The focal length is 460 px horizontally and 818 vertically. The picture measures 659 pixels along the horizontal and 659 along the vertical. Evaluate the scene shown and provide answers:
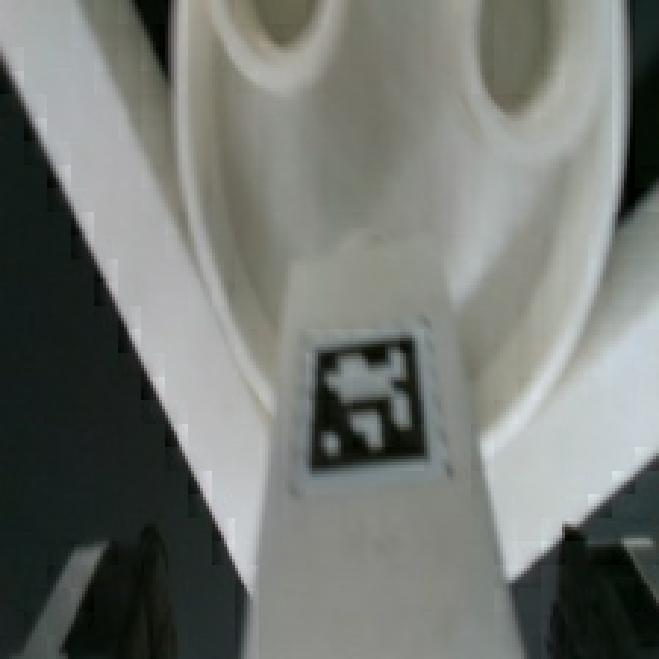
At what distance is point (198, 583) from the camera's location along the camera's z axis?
0.541 feet

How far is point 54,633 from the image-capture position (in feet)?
0.217

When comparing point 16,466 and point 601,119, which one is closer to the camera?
point 601,119

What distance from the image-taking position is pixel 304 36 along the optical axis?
12.1 cm

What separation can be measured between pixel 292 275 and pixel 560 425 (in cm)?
6.8

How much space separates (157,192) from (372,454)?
0.223ft

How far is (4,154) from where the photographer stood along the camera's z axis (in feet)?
0.466

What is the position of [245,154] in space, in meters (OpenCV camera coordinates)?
(-0.024, -0.026, 0.127)

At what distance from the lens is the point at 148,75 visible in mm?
125

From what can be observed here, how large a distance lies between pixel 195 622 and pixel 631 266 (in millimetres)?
151

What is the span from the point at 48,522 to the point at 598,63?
18.5cm

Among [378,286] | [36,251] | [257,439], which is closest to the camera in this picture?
[378,286]

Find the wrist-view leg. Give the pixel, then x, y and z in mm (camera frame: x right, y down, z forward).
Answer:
(369, 560), at (5, 19, 65)

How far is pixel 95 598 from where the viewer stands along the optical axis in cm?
7.1

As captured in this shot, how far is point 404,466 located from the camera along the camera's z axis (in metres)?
0.073

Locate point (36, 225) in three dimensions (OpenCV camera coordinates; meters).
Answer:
(-0.093, -0.017, 0.145)

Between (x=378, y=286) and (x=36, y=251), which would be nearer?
(x=378, y=286)

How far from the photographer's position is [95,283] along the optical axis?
148 mm
